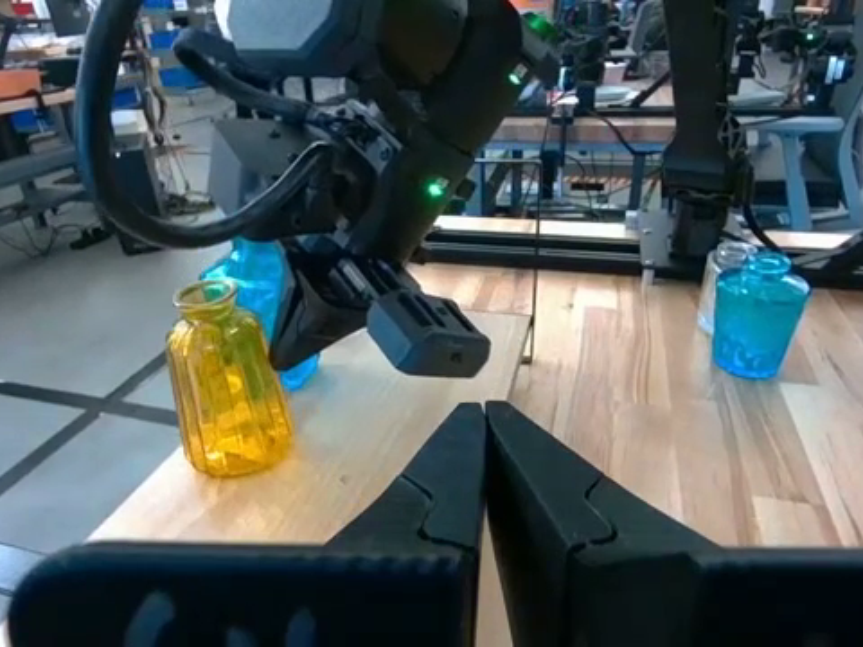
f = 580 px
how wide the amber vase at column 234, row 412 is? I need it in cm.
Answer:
About 5.4 cm.
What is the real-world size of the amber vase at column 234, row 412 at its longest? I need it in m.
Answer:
About 0.116 m.
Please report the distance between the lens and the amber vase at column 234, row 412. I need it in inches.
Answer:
About 13.3 in.
